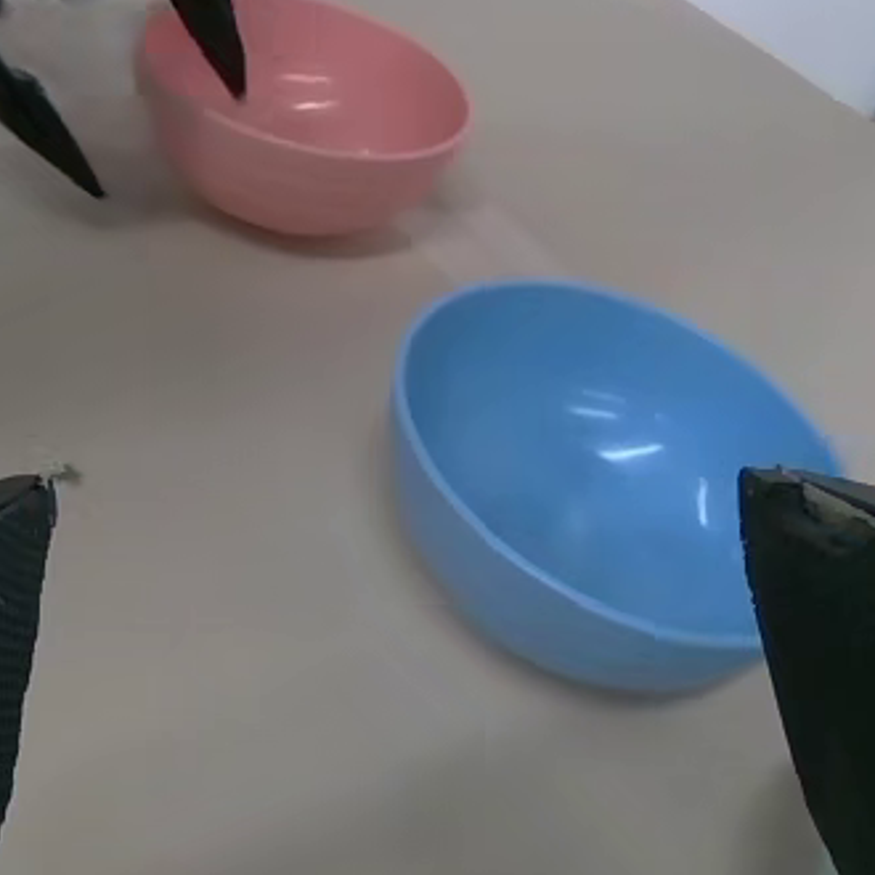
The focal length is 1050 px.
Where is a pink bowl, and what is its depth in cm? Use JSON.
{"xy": [348, 128], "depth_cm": 44.6}
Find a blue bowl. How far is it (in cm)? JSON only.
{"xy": [576, 430], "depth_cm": 32.4}
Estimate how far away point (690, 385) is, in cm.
32.6
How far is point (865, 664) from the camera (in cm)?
7.7
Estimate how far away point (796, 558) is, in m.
0.089
